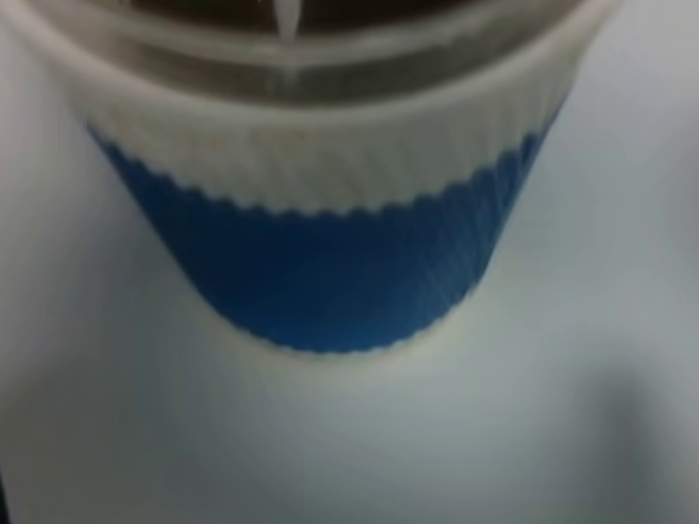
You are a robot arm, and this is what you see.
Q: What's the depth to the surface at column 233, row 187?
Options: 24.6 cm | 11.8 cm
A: 11.8 cm
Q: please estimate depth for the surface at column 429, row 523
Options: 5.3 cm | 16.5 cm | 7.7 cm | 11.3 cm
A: 16.5 cm
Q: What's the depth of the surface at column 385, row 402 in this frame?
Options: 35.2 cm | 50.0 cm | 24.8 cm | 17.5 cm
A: 17.5 cm
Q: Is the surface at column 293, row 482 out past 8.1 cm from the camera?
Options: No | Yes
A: Yes
